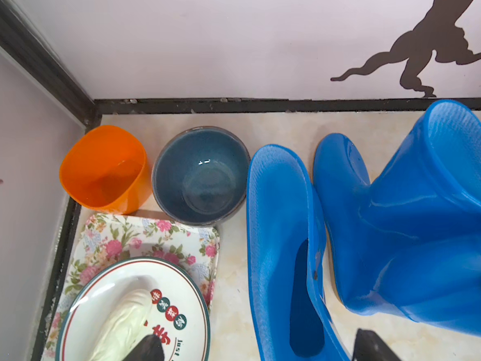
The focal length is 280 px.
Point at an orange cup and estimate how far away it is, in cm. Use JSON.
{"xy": [105, 169], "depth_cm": 42.8}
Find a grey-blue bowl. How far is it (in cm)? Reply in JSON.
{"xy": [201, 174], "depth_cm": 42.8}
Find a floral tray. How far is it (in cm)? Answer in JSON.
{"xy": [135, 232], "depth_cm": 41.6}
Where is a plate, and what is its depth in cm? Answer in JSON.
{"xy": [194, 343], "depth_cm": 36.0}
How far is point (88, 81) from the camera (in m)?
0.475
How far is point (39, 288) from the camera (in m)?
0.431
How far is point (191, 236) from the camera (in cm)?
41.2
